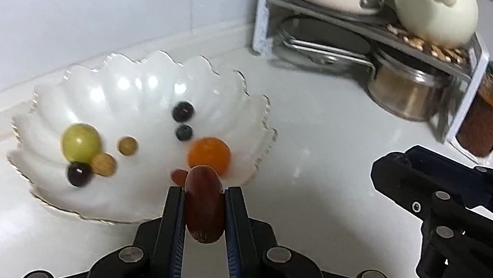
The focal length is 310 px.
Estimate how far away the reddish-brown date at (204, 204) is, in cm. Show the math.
Actual size ≈ 3.1 cm
Opposite edges: (204, 165), (204, 242)
Size in pixels = 242 − 165 = 77 px
Distance = focal length × actual size ÷ size in pixels = 310 × 3.1 ÷ 77 = 12.5 cm
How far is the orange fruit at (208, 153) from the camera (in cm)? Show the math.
Actual size ≈ 4.6 cm
Opposite edges: (188, 148), (230, 160)
Size in pixels = √((230 − 188)² + (160 − 148)²) = 44 px
Distance = focal length × actual size ÷ size in pixels = 310 × 4.6 ÷ 44 = 32.4 cm
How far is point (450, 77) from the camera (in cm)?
38.7
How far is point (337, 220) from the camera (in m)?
0.29
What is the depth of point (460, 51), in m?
0.38
